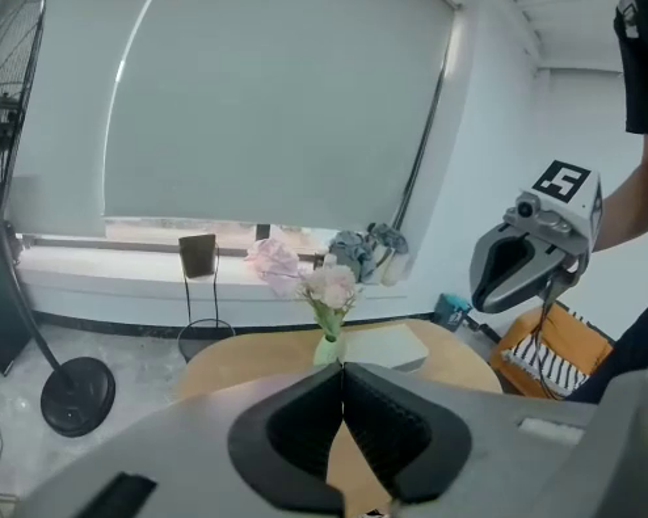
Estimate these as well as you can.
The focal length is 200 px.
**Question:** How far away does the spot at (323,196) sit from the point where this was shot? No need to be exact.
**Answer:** 1115 mm

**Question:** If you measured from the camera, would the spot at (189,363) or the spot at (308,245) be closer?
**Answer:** the spot at (189,363)

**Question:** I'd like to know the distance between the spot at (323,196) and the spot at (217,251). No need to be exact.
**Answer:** 693 mm

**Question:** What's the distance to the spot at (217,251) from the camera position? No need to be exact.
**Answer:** 1096 mm

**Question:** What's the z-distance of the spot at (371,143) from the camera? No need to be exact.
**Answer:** 1053 mm

